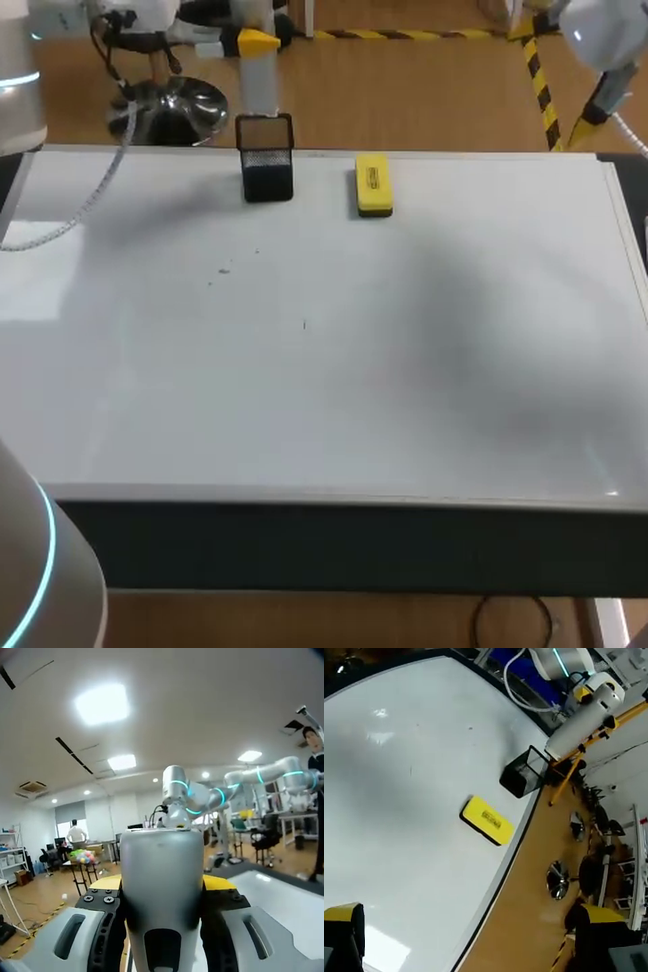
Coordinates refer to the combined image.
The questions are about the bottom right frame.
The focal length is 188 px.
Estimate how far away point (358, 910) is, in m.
0.080
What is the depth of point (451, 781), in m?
0.376
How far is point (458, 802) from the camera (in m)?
0.371
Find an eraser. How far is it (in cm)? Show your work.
Pixel: (488, 820)
Opposite edges: (465, 804), (510, 838)
Size in pixels = √((510 - 465)² + (838 - 804)²) = 56 px
Physical size ≈ 11.4 cm
Depth = focal length · physical size / size in pixels = 188 · 11.4 / 56 = 38.3 cm
